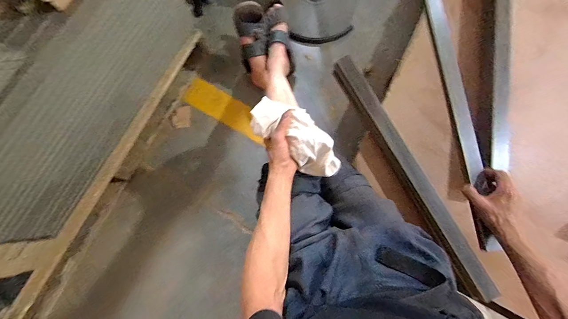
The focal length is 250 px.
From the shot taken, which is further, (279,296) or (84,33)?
(84,33)

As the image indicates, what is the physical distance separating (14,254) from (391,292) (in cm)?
88.7

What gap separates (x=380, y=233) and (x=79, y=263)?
948 mm

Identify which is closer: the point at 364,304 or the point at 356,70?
the point at 364,304

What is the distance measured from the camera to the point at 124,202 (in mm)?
873

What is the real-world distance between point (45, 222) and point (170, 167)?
0.348 m

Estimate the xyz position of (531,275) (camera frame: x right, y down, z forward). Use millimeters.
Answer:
(446, 210, 446)

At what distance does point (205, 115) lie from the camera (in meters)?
0.939

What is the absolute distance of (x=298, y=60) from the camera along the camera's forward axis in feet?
3.300

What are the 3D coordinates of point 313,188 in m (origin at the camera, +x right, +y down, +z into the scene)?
(0.068, 0.067, 0.565)

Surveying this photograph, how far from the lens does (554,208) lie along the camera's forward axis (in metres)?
0.739

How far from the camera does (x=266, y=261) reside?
1.329ft

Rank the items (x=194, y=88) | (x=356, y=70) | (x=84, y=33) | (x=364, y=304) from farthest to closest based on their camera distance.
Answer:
1. (x=194, y=88)
2. (x=356, y=70)
3. (x=84, y=33)
4. (x=364, y=304)

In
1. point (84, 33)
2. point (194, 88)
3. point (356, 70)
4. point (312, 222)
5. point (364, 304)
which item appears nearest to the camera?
point (364, 304)

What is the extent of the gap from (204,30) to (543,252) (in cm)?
138.6

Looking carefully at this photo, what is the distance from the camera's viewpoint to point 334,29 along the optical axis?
1009mm

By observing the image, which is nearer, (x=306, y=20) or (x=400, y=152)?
(x=400, y=152)

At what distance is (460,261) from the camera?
653 millimetres

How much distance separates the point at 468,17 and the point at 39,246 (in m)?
1.466

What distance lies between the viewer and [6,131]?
1.754 feet

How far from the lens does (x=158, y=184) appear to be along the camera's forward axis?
854mm

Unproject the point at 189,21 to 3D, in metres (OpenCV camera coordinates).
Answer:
(-0.306, -0.445, 0.798)

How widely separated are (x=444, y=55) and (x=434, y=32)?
6.4 centimetres
